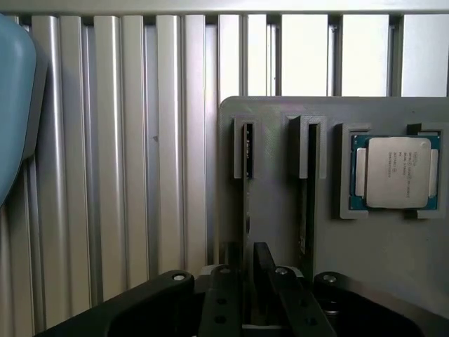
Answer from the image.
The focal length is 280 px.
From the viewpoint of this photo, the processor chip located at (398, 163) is 16 cm away.
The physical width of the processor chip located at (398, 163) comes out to 4 cm.
